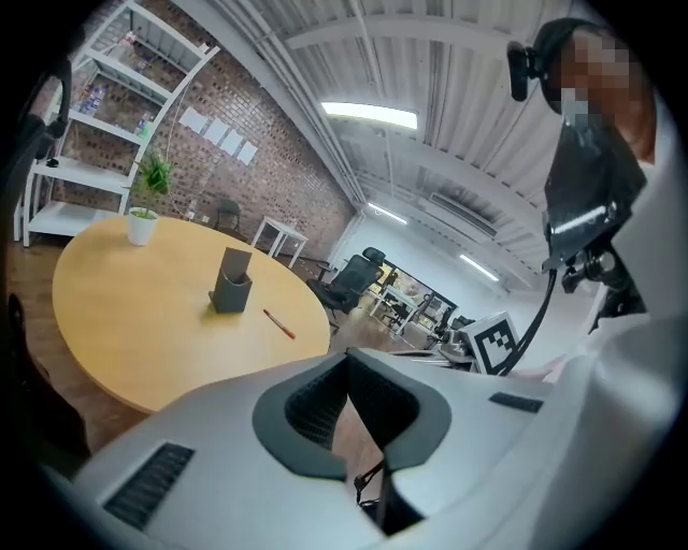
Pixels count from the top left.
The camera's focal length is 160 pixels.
How far does pixel (212, 316) lie from the point of view of this shot?
Answer: approximately 0.33 metres
Less than 6 metres from the camera: is that where pixel (398, 252) is? Write 1 for yes and 0 for no.
Answer: 1
In three-dimensional space, how far apart are pixel (402, 309) and the pen holder seen at (231, 285)?
Answer: approximately 3.58 metres
